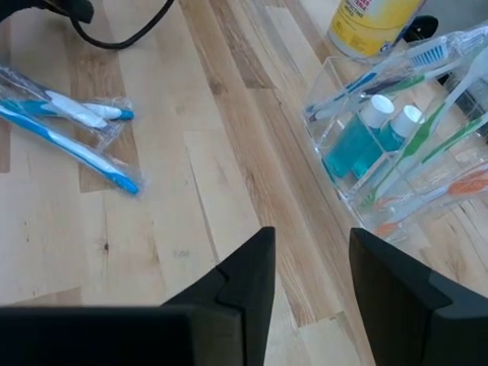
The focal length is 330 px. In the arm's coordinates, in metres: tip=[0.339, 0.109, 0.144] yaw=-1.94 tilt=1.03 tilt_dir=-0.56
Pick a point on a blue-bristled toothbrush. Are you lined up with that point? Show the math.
Blue-bristled toothbrush: pixel (39, 108)
Going straight down, the gripper lands at: (227, 339)
Gap right in the image ≈ -0.178 m
Gap up in the image ≈ 0.163 m
Image right, in the arm's axes = (cos(yaw), sin(yaw)) = (cos(-1.94), sin(-1.94)) = (-0.361, -0.933)
Image up, in the arm's axes = (-sin(yaw), cos(yaw)) = (0.933, -0.361)
Move = gap right · image right + gap up · image up = -0.178 · (-0.361, -0.933) + 0.163 · (0.933, -0.361) = (0.216, 0.107) m
Target = tip + move = (0.339, 0.109) + (0.216, 0.107) = (0.555, 0.216) m
Distance to move = √(0.216² + 0.107²) = 0.241 m
Lined up (within 0.02 m)? 0.241 ≥ 0.02, so no
